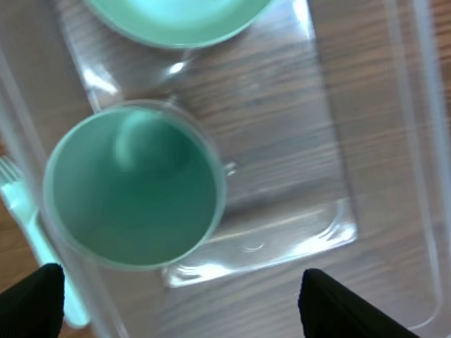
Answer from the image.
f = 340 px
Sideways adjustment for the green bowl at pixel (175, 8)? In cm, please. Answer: 0.5 cm left.
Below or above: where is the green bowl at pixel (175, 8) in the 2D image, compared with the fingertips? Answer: Above.
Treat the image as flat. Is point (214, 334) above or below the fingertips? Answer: Below.
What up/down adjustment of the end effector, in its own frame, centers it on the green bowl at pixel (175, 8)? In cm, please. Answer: 6.4 cm up.
